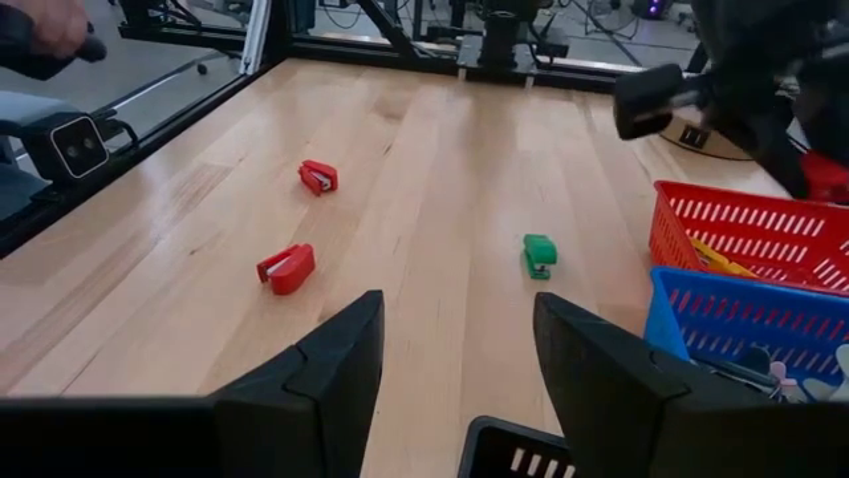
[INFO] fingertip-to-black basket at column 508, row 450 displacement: Right 2.4 centimeters; down 8.4 centimeters; forward 3.4 centimeters
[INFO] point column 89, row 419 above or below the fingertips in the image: Below
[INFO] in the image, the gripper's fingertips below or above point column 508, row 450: Above
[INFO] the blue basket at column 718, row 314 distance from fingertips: 22.6 centimeters
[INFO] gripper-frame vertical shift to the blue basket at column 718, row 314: Down 7.8 centimeters
